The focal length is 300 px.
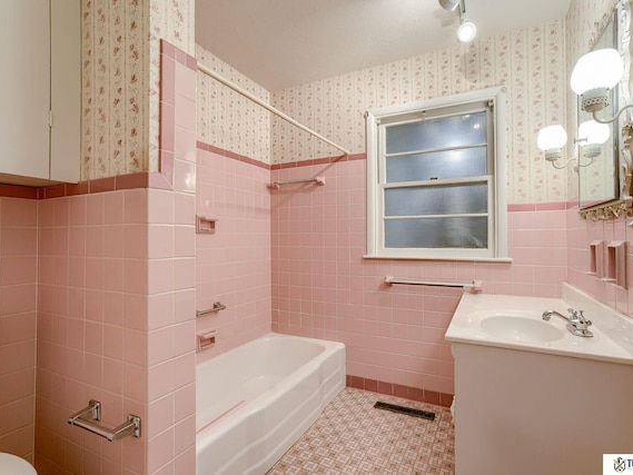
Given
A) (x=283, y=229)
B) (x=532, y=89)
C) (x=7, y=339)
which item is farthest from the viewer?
(x=283, y=229)

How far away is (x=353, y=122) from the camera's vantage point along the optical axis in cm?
241

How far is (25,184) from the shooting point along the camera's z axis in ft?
4.29

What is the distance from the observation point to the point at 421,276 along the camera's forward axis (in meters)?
2.16

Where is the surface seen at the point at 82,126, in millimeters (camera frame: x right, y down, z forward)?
(-934, -447, 1247)

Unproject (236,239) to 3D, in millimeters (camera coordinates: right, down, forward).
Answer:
(-620, 17, 2384)

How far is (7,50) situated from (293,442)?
213cm

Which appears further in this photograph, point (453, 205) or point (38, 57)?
point (453, 205)

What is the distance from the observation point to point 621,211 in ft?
3.56

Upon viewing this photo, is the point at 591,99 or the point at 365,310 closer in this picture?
the point at 591,99

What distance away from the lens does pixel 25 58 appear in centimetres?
110

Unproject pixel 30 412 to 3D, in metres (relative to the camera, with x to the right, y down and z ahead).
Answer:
(-1.23, 0.75, 1.35)

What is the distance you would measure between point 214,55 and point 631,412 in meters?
2.92

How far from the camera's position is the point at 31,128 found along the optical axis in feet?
3.68

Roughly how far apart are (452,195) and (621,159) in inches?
43.1

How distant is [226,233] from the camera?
90.8 inches

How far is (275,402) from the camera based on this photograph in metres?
1.61

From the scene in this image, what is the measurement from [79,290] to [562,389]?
1.84 metres

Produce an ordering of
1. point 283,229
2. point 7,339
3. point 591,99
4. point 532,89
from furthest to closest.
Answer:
point 283,229 > point 532,89 > point 7,339 > point 591,99

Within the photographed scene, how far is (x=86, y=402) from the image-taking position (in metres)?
1.18

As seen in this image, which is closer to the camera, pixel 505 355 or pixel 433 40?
pixel 505 355

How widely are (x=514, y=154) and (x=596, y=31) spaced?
0.72 metres

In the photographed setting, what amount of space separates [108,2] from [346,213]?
5.77 ft
